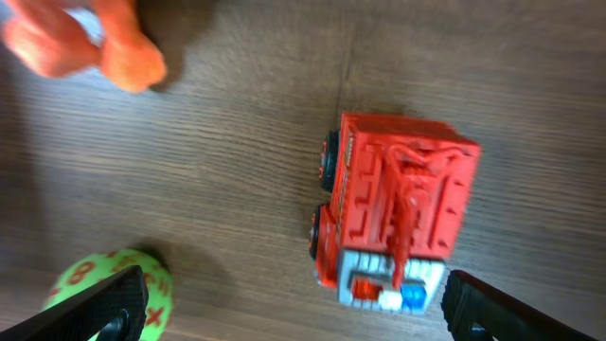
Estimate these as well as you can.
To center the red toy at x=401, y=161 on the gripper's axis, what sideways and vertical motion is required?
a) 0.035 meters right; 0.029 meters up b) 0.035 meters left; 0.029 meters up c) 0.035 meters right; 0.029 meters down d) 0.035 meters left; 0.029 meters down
a

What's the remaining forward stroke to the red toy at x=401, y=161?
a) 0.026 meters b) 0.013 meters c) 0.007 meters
a

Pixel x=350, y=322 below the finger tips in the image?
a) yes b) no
a

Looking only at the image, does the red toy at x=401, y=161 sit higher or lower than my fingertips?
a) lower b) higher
b

